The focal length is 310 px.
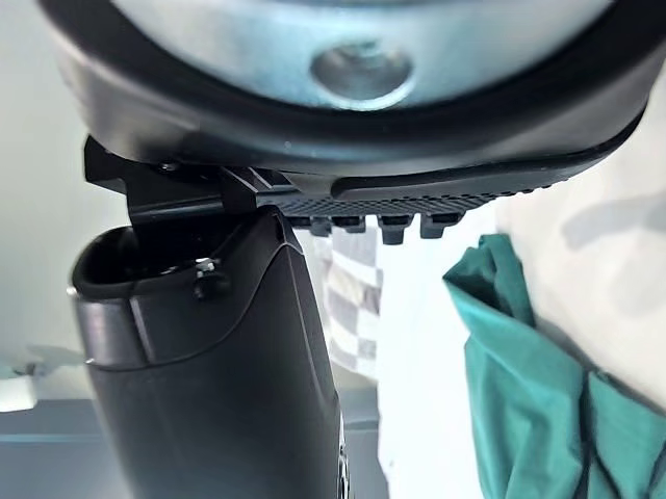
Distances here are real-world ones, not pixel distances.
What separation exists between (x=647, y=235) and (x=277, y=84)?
17.9 centimetres

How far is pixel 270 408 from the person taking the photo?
65 mm

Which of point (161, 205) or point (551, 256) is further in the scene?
point (551, 256)

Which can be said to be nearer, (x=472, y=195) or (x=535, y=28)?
(x=535, y=28)

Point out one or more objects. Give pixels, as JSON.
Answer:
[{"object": "teal shirt", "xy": [532, 394]}]

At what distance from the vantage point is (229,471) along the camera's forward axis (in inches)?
2.46

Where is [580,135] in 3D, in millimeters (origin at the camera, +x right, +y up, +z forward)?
(43, 21, 56)

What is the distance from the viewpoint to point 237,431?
0.061 metres

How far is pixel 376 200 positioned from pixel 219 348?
0.048 meters

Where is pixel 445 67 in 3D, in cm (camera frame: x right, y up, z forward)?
(1.6, 2.8, 4.6)

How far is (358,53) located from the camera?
4.4 cm

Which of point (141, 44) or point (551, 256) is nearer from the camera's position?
point (141, 44)

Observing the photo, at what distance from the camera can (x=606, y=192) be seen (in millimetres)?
162

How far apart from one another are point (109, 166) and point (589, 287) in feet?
0.705

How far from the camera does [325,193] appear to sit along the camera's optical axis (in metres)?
0.076

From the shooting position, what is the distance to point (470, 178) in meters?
0.064

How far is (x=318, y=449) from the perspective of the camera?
7.7cm
